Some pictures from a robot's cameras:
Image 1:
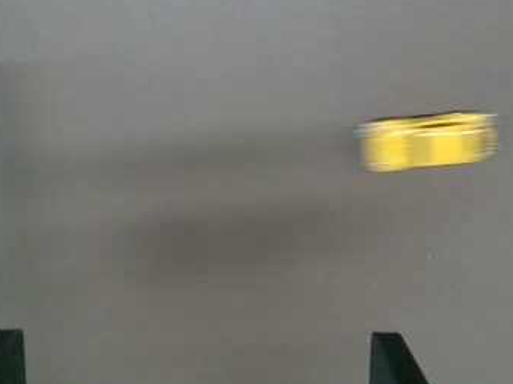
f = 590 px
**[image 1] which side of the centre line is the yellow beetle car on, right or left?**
right

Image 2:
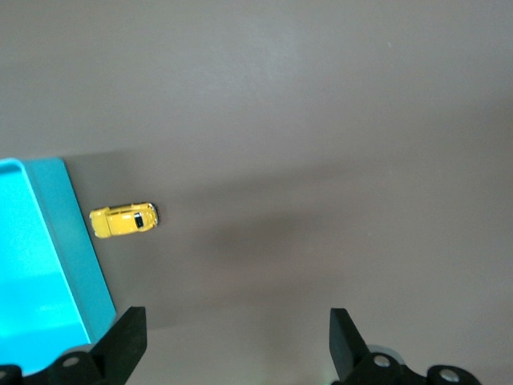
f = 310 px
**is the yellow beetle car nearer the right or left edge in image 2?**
left

